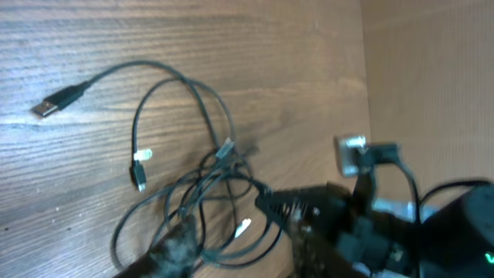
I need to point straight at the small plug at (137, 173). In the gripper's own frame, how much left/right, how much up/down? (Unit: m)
Move the gripper 0.118 metres to the left and 0.079 metres down.
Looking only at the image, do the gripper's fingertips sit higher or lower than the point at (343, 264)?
The gripper's fingertips are higher in the image.
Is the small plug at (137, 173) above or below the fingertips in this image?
In the image, the small plug at (137, 173) is above the fingertips.
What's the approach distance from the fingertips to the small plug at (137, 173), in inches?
The small plug at (137, 173) is 6.1 inches ahead.
